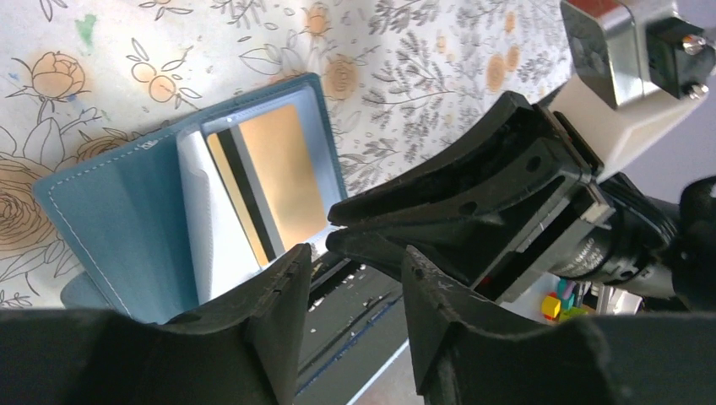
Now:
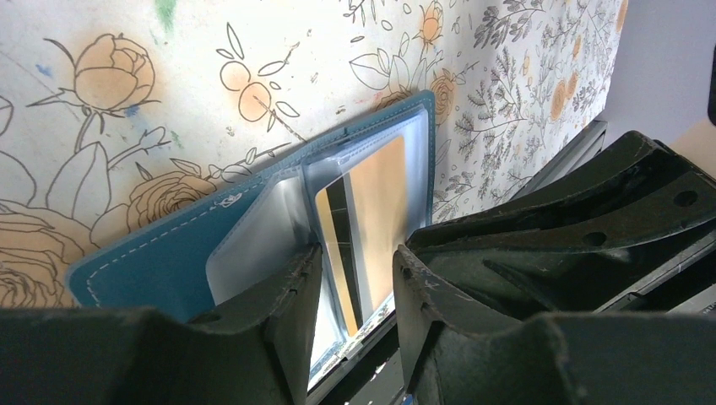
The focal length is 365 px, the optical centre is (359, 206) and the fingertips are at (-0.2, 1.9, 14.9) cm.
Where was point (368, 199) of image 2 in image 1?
[261, 146]
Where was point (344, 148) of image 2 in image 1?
[234, 112]
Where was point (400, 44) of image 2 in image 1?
[287, 39]
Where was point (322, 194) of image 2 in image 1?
[213, 136]
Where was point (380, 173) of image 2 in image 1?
[272, 129]
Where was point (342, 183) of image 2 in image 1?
[230, 131]
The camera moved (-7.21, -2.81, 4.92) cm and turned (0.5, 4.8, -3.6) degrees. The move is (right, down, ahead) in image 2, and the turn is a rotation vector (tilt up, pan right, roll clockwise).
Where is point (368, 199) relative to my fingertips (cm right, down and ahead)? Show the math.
Same point in image 1: (261, 146)
Lens distortion: small
With the camera's turn undone = (261, 146) rotated by (-0.5, -4.8, 3.6) degrees = (232, 141)
Disparity in x = 232 − 368 = -136 px
Pixels from centre = 232 − 359 = -127 px
Depth = (focal length × move right − pixels from centre × move ahead) ÷ disparity = (365 × (-7.21) − (-127) × 4.92) ÷ (-136) = (-2631.65 − (-624.84)) ÷ (-136) = -2006.81 ÷ (-136) = 14.8 cm
Right of the camera = (x − centre x) × depth ÷ focal length = (368 − 359) × 14.8 ÷ 365 = 0.4 cm
Down from the camera = (y − centre y) × depth ÷ focal length = (199 − 206) × 14.8 ÷ 365 = -0.3 cm
Offset = (right, down, depth) − fingertips = (0.4, -0.3, 14.8) − (-0.2, 1.9, 14.9) = (0.6, -2.2, -0.1) cm
Is that point where the fingertips would close? no
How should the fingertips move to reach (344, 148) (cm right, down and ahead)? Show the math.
Same point in image 1: (234, 112)
Lens distortion: small
With the camera's turn undone = (234, 112) rotated by (-0.5, -4.8, 3.6) degrees = (205, 104)
Disparity in x = 205 − 344 = -139 px
Pixels from centre = 205 − 359 = -154 px
Depth = (focal length × move right − pixels from centre × move ahead) ÷ disparity = (365 × (-7.21) − (-154) × 4.92) ÷ (-139) = (-2631.65 − (-757.68)) ÷ (-139) = -1873.97 ÷ (-139) = 13.5 cm
Right of the camera = (x − centre x) × depth ÷ focal length = (344 − 359) × 13.5 ÷ 365 = -0.6 cm
Down from the camera = (y − centre y) × depth ÷ focal length = (148 − 206) × 13.5 ÷ 365 = -2.1 cm
Offset = (right, down, depth) − fingertips = (-0.6, -2.1, 13.5) − (-0.2, 1.9, 14.9) = (-0.4, -4.0, -1.4) cm
Is that point where the fingertips would close? no
